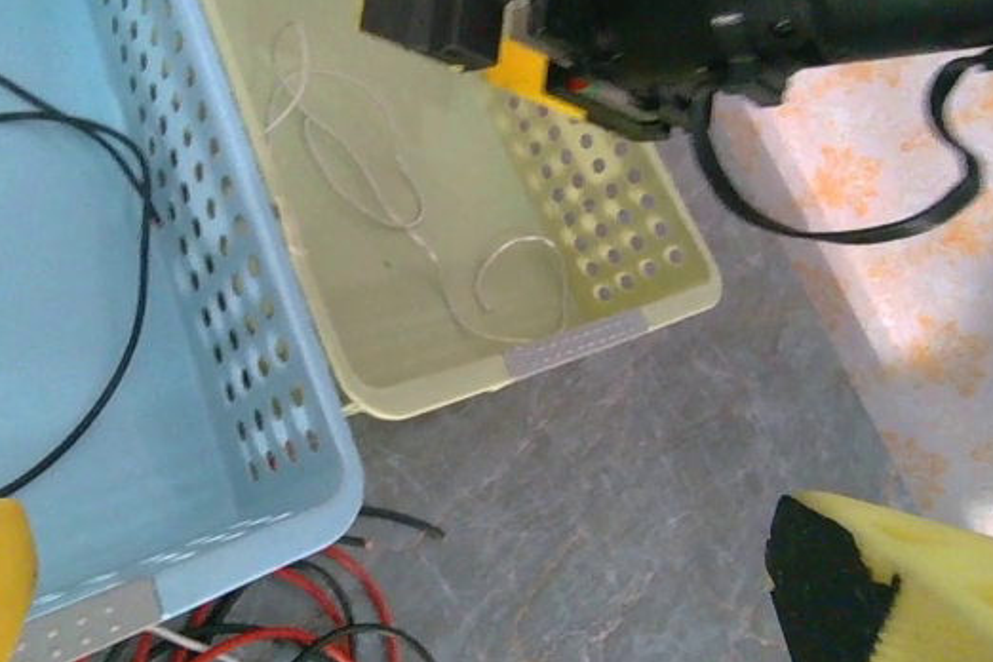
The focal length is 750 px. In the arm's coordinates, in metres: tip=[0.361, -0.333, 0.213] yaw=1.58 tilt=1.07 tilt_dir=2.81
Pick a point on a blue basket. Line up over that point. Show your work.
Blue basket: at (234, 274)
Going straight down, the gripper lands at: (154, 605)
Gap right in the picture ≈ 0.019 m
Gap up in the picture ≈ 0.108 m
Picture right, in the arm's axes = (cos(yaw), sin(yaw)) = (cos(1.58), sin(1.58)) = (-0.009, 1.000)
Picture up, in the arm's axes = (-sin(yaw), cos(yaw)) = (-1.000, -0.009)
Move = gap right × picture right + gap up × picture up = 0.019 × (-0.009, 1.000) + 0.108 × (-1.000, -0.009) = (-0.108, 0.018) m
Goal = tip + move = (0.361, -0.333) + (-0.108, 0.018) = (0.253, -0.315) m
Distance to move = √((-0.108)² + 0.018²) = 0.109 m
Already lined up (within 0.02 m)? 0.109 ≥ 0.02, so no
